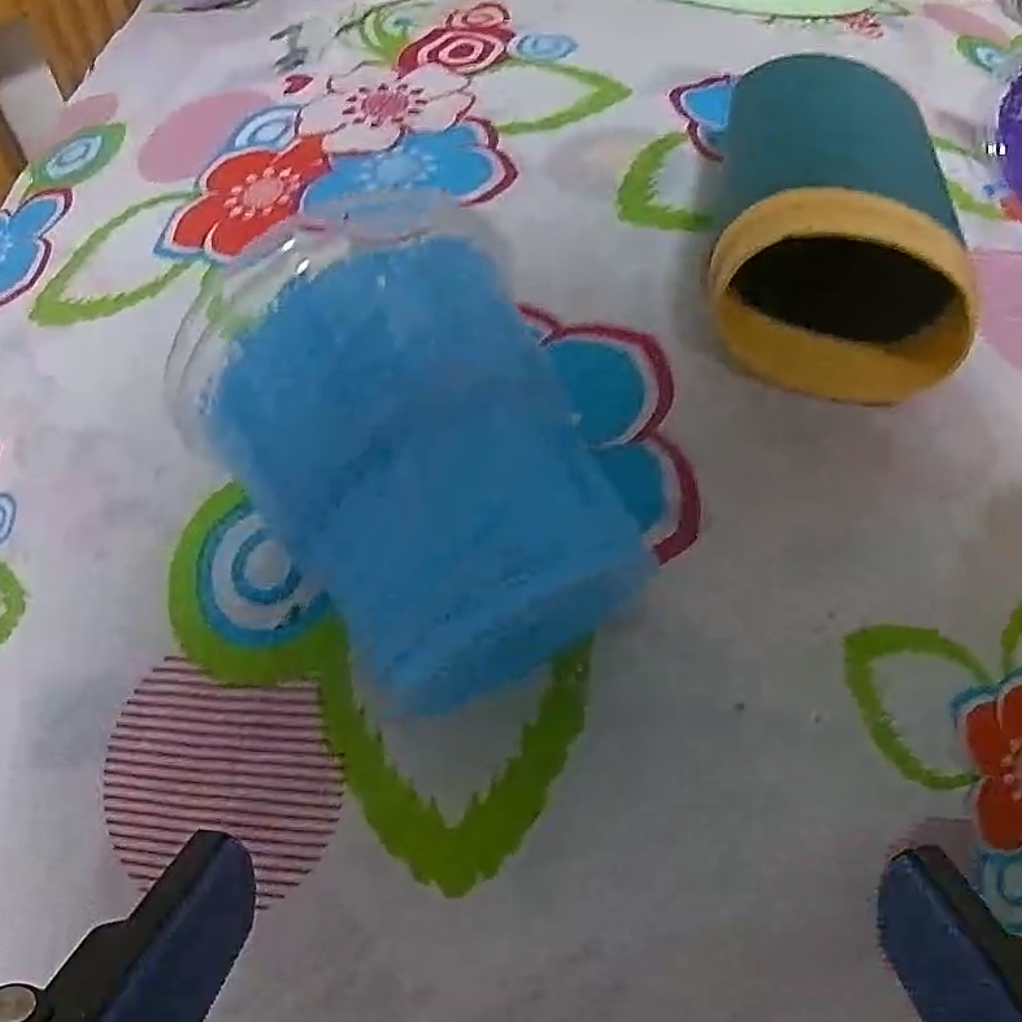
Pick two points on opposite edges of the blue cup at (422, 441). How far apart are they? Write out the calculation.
Physical size ≈ 5.7 cm
Edge pixels: (283, 542), (543, 355)
Apparent size = √((543 - 283)² + (542 - 355)²) = 320 px
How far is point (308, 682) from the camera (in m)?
0.166
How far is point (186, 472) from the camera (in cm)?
18.9
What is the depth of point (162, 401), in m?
0.199
